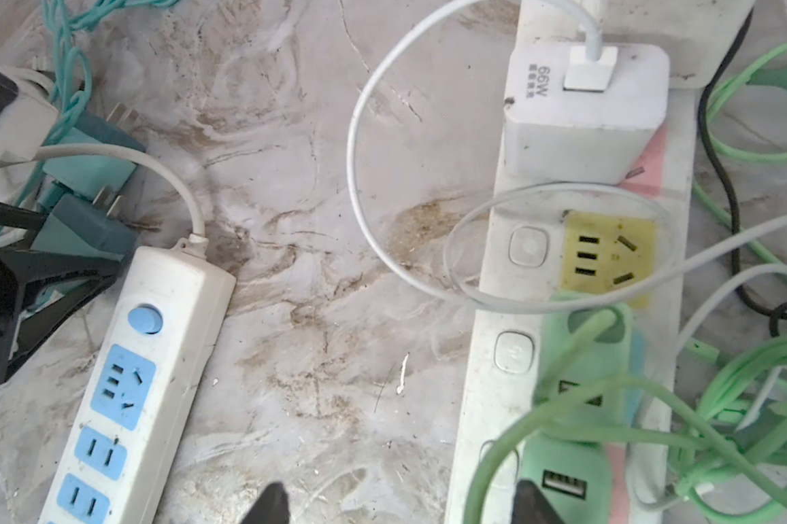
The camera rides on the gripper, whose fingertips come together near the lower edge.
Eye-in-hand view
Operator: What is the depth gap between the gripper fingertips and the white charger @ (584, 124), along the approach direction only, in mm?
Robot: About 86 mm
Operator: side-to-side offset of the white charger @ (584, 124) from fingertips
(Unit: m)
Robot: 0.058 m to the right
